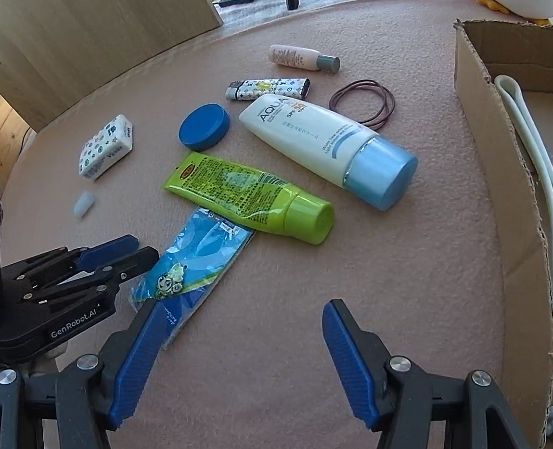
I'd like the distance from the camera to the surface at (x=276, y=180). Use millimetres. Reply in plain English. Along the camera's viewing axis, the surface at (x=276, y=180) is 198 mm out.
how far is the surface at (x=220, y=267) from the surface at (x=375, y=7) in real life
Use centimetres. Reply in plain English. The segment joining the surface at (x=375, y=7) and the surface at (x=220, y=267) has a length of 32.9 cm.
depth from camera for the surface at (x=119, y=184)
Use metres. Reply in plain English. The distance between the lens and the surface at (x=119, y=184) is 0.293 m.
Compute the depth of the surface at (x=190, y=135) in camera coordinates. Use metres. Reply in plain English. The surface at (x=190, y=135) has a depth from the camera of 0.257 m.
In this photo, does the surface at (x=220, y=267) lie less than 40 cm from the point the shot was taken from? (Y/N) Y
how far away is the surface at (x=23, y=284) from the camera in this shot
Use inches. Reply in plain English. The z-distance from the camera to the surface at (x=23, y=284) is 5.7 in.
